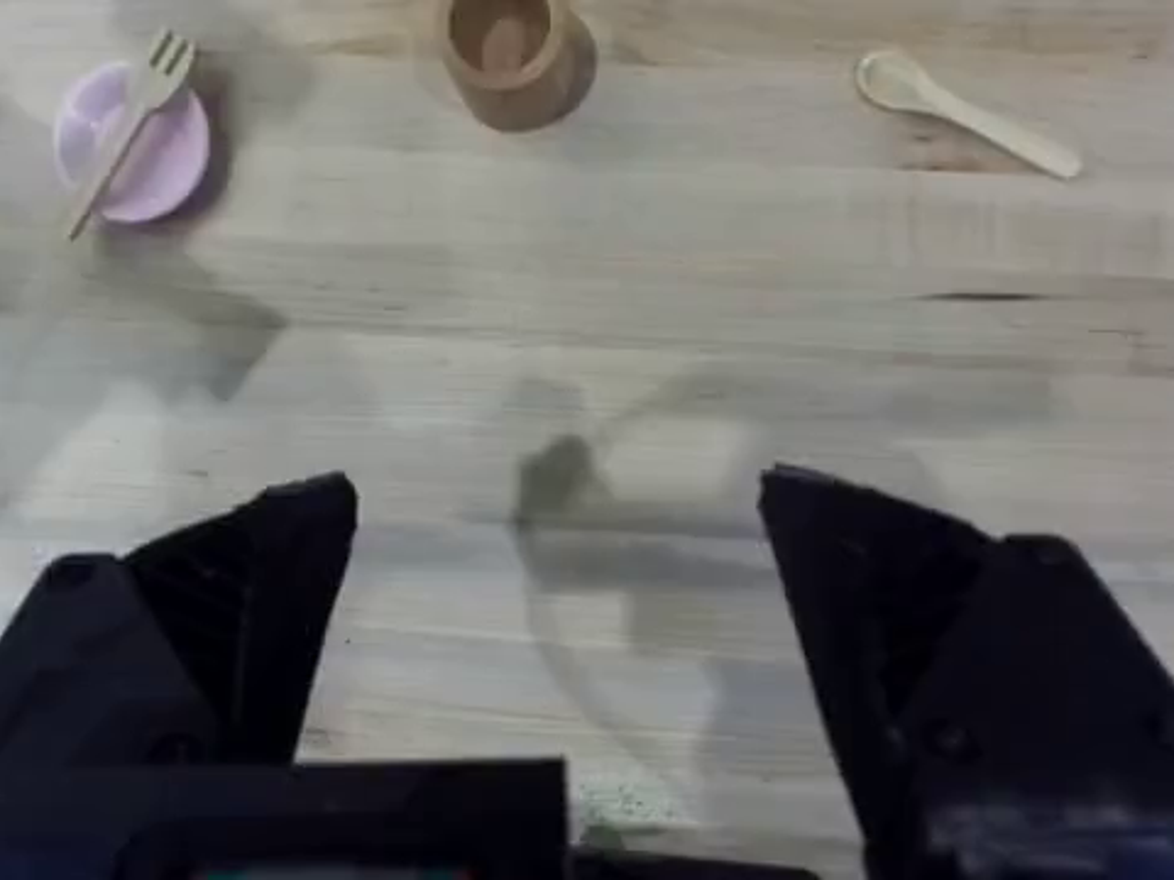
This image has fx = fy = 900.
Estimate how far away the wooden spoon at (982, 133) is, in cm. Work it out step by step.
Physical span ≈ 10.7 cm
Opposite edges: (857, 61), (1058, 177)
Span in pixels = sqrt((1058 - 857)^2 + (177 - 61)^2) = 232 px
Distance = focal length * physical span / span in pixels = 900 * 10.7 / 232 = 41.5 cm
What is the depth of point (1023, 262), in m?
0.417
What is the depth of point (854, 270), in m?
0.423
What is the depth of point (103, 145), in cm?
44.0
